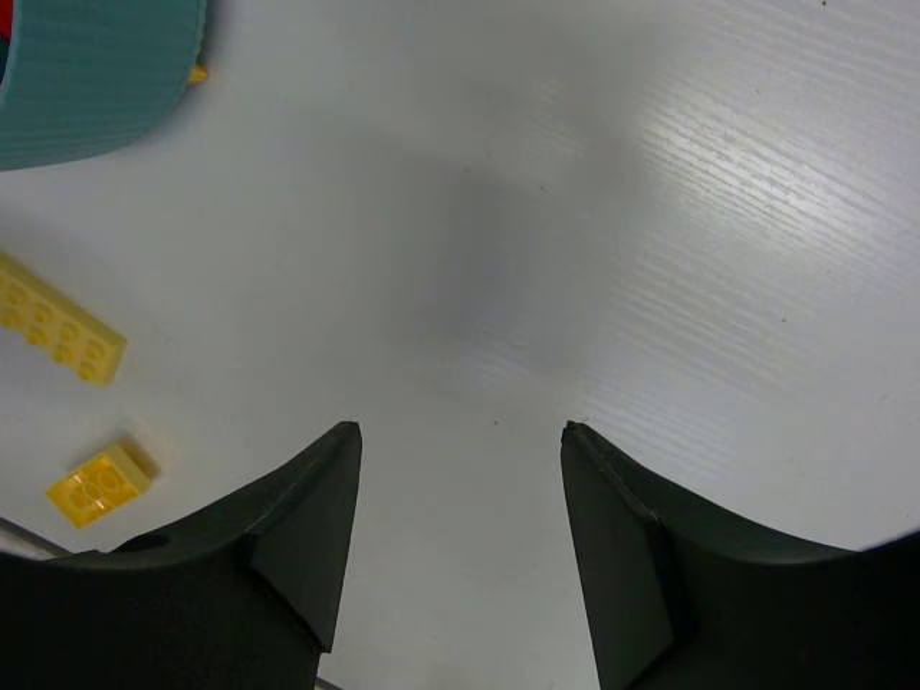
* **the yellow lego at <78, 341> L-R distance from jaws:** Left by 19.9 cm
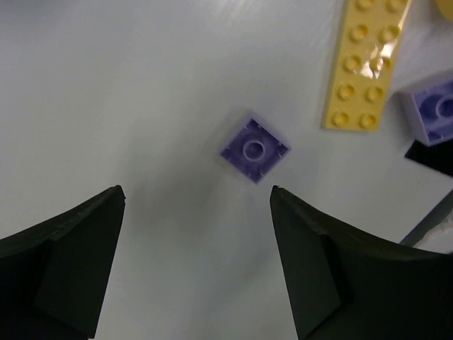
* **the purple lego at <255, 151> L-R distance from jaws:** Right by 3.4 cm
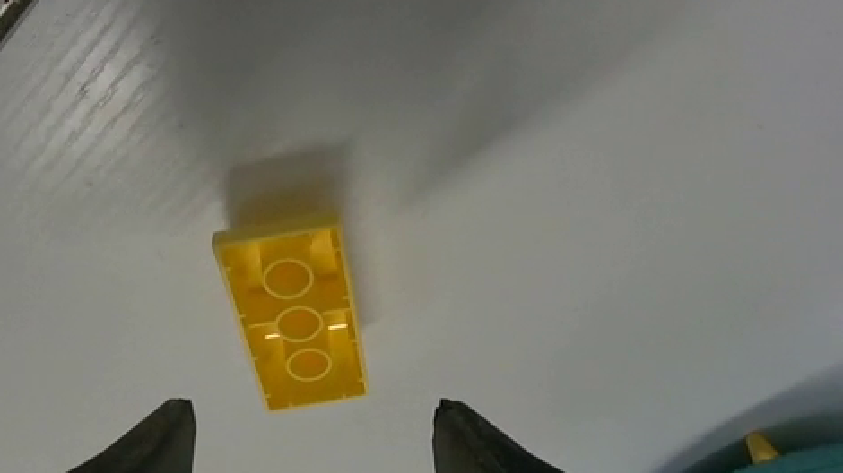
* **the yellow lego L-R distance from jaws:** Left by 0.7 cm
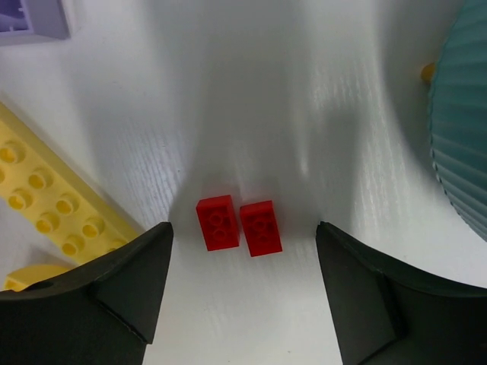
* **the red lego at <257, 217> L-R distance from jaws:** Right by 0.7 cm
